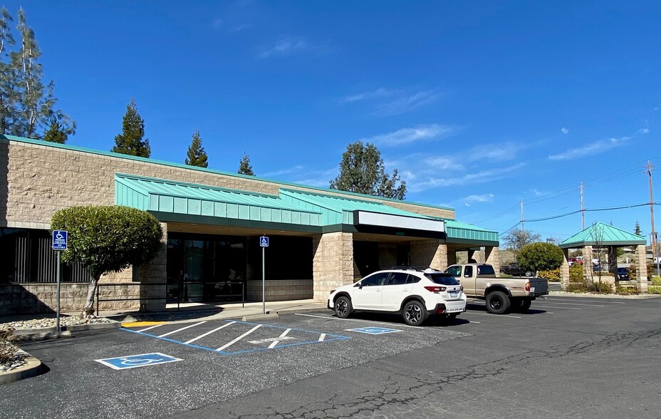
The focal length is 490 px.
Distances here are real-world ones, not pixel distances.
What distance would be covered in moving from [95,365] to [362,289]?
8.78 m

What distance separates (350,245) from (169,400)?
16.1 m

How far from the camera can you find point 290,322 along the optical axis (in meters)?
15.4

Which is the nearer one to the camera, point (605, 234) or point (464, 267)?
point (464, 267)

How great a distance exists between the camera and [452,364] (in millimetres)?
9008

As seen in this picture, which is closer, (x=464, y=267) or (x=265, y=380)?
(x=265, y=380)

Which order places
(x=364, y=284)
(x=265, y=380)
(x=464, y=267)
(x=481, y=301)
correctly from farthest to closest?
1. (x=481, y=301)
2. (x=464, y=267)
3. (x=364, y=284)
4. (x=265, y=380)

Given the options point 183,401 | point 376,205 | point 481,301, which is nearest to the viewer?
point 183,401

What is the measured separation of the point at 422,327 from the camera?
14.1 metres

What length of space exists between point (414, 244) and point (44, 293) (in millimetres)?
18594

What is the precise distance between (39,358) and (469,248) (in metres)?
31.2

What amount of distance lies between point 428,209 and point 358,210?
1379 centimetres

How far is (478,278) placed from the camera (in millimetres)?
19047

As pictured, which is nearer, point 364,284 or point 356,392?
point 356,392

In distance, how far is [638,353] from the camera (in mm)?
10117

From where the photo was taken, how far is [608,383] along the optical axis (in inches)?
292

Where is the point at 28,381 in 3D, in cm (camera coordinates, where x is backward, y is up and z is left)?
(-759, -267, 468)

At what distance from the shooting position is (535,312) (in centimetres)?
1931

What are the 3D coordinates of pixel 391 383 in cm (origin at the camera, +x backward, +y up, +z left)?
(-754, -269, -94)

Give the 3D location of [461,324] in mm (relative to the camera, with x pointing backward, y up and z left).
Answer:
(-15094, -3552, -4058)

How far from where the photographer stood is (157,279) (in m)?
17.6

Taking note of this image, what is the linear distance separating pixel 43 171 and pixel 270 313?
9863mm

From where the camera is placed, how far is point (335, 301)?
54.4ft
